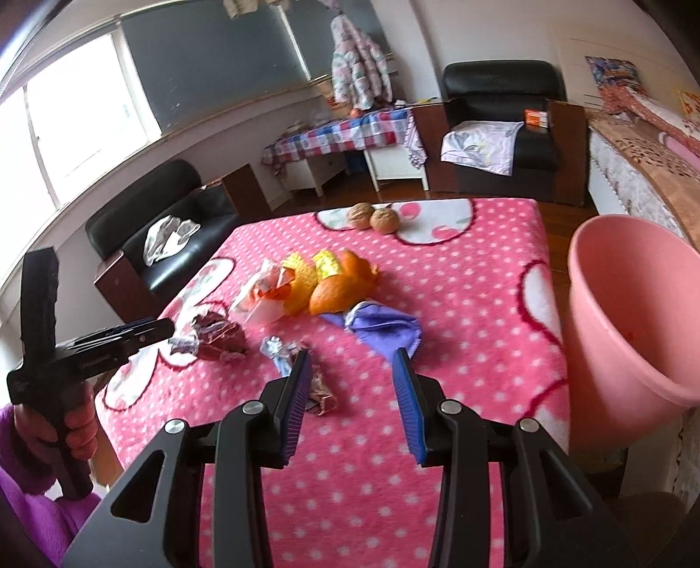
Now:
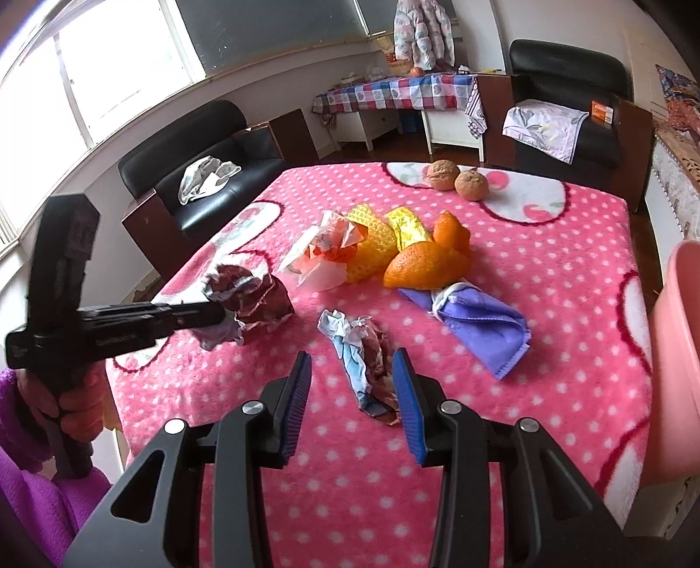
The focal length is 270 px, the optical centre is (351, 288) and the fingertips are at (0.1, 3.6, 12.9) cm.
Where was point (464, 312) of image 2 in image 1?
[366, 323]
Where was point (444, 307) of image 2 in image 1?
[353, 323]
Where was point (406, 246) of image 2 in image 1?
[322, 280]
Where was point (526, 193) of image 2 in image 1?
[436, 217]
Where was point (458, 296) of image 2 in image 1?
[359, 311]
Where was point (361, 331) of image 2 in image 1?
[289, 347]
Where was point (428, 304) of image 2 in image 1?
[341, 322]
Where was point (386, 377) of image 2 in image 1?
[313, 381]
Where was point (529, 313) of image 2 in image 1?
[430, 316]
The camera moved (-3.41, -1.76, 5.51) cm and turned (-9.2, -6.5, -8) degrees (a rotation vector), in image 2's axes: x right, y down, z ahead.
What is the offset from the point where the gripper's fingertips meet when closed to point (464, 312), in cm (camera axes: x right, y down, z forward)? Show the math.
Same point in image 1: (366, 323)
Lens distortion: too large to triangulate
Estimated depth ≈ 15.2 cm
Right of the camera ≈ 6.8 cm
Down from the camera ≈ 1.5 cm
Offset = (right, down, depth) − fingertips = (6.8, 1.5, 15.2) − (0.1, 3.6, 12.9) = (6.7, -2.1, 2.3) cm
Is that point where the fingertips would close? no
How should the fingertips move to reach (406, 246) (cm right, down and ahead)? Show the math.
Same point in image 1: (322, 280)
Lens distortion: small
Corrected for the turn = (322, 280) rotated by (9.2, 6.5, 8) degrees = (357, 234)
Parallax in x = 357 − 406 = -49 px
Pixels from centre = 357 − 351 = 6 px
Depth = (focal length × move right − pixels from centre × move ahead) / parallax = (270 × (-3.41) − 6 × 5.51) / (-49) = (-920.7 − 33.06) / (-49) = -953.76 / (-49) = 19.5 cm
Right of the camera = (x − centre x) × depth / focal length = (406 − 351) × 19.5 / 270 = 4.0 cm
Down from the camera = (y − centre y) × depth / focal length = (246 − 288) × 19.5 / 270 = -3.0 cm
Offset = (right, down, depth) − fingertips = (4.0, -3.0, 19.5) − (0.1, 3.6, 12.9) = (3.9, -6.6, 6.6) cm
Is that point where the fingertips would close? no
